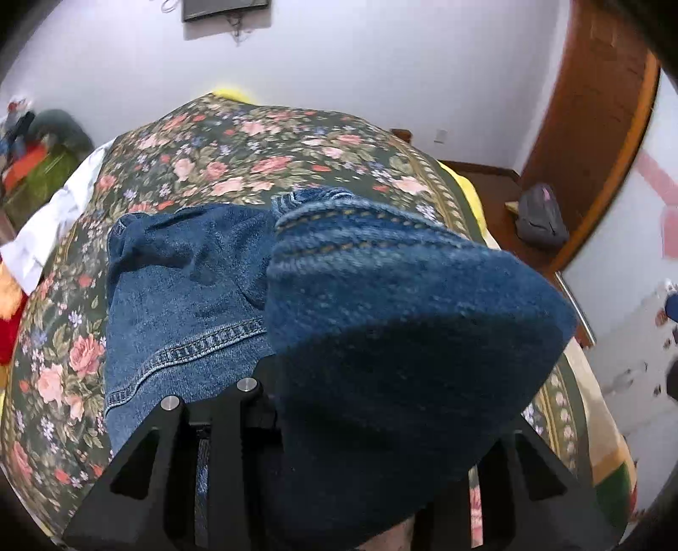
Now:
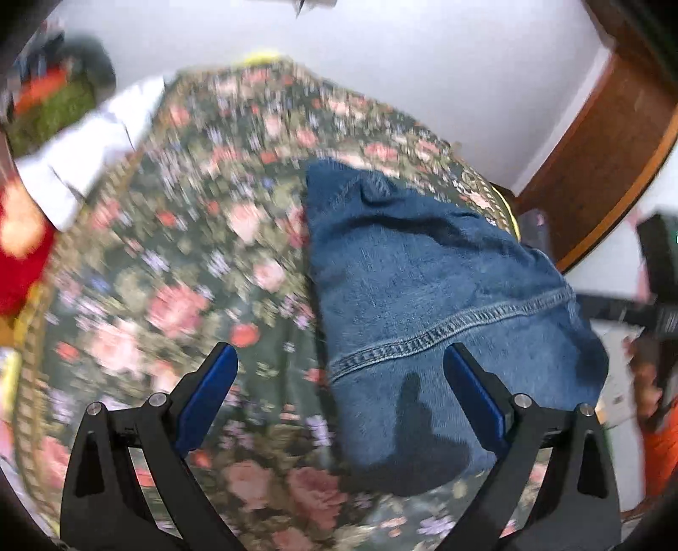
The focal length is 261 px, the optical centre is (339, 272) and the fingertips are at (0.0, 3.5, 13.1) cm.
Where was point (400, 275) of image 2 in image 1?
[132, 318]
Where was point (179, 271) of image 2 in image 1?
[89, 324]
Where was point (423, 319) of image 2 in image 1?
[137, 363]
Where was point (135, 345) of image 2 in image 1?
[60, 382]
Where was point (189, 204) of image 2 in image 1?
[98, 263]
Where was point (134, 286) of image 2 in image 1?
[61, 338]
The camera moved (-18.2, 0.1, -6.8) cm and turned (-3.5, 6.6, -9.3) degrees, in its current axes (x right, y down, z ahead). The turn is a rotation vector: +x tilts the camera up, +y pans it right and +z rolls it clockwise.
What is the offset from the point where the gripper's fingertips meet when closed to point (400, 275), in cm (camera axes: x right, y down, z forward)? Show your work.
In image 1: (132, 318)
Lens distortion: too large to triangulate
Estimated depth ~ 18.6 cm
Right of the camera = (x - centre x) * depth / focal length = (400 - 339) * 18.6 / 261 = 4.3 cm
Down from the camera = (y - centre y) * depth / focal length = (275 - 272) * 18.6 / 261 = 0.2 cm
Offset = (right, down, depth) - fingertips = (4.3, 0.2, 18.6) - (0.0, 3.5, 13.1) = (4.3, -3.3, 5.5) cm
Between the fingers? no
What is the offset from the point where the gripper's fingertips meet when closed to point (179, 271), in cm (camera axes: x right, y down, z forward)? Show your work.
In image 1: (89, 324)
Lens distortion: too large to triangulate
Estimated depth ~ 24.5 cm
Right of the camera ~ -17.3 cm
Down from the camera ~ -0.1 cm
Offset = (right, down, depth) - fingertips = (-17.3, -0.1, 24.5) - (0.0, 3.5, 13.1) = (-17.3, -3.6, 11.4) cm
Between the fingers? no
